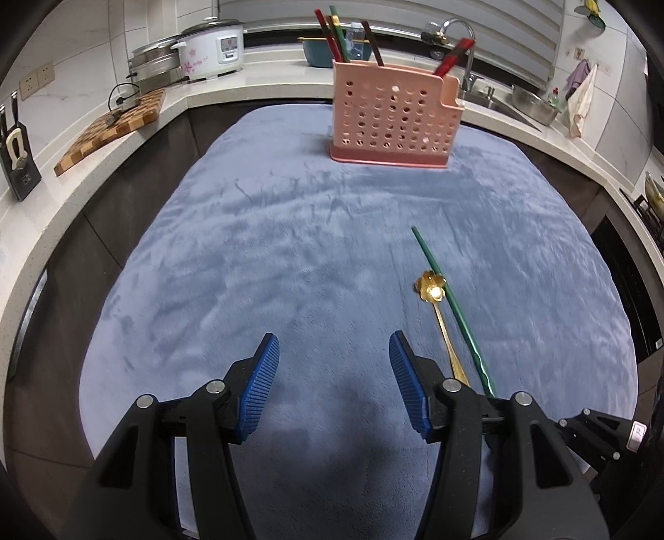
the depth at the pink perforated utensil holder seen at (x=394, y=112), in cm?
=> About 28 centimeters from the camera.
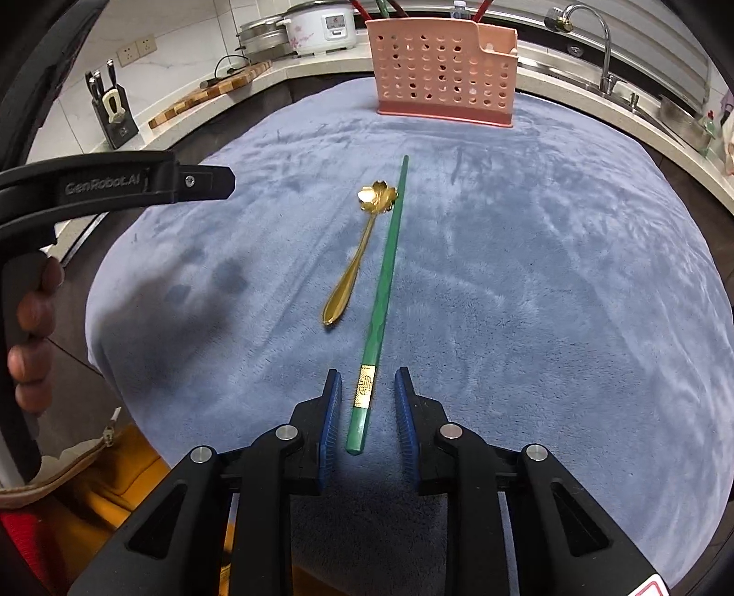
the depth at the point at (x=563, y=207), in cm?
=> About 18 centimeters from the camera.
